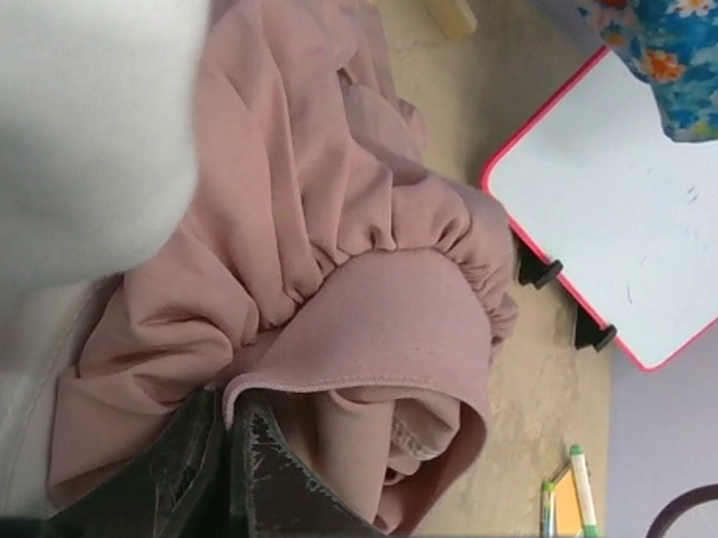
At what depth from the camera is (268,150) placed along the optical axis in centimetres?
16.4

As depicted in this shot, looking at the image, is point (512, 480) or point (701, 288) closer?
point (512, 480)

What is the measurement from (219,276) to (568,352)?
642mm

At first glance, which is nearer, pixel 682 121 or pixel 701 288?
pixel 682 121

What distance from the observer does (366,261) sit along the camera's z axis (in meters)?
0.172

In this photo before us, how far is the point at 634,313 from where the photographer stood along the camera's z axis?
0.728 m

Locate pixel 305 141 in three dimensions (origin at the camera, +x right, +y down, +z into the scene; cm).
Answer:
(-1.4, -3.2, 17.1)

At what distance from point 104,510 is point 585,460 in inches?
30.66

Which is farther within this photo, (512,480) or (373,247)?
(512,480)

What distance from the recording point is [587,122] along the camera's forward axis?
0.560m

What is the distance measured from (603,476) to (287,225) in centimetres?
77.6

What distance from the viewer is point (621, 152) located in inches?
23.32

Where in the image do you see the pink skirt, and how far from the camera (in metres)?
(329, 221), 0.166 metres

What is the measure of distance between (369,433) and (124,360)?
0.060 m

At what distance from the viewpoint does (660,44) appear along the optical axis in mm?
381

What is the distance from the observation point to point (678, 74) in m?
0.399

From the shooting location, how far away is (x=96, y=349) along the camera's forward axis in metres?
0.141

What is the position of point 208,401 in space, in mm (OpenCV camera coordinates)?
(-29, 25, 126)
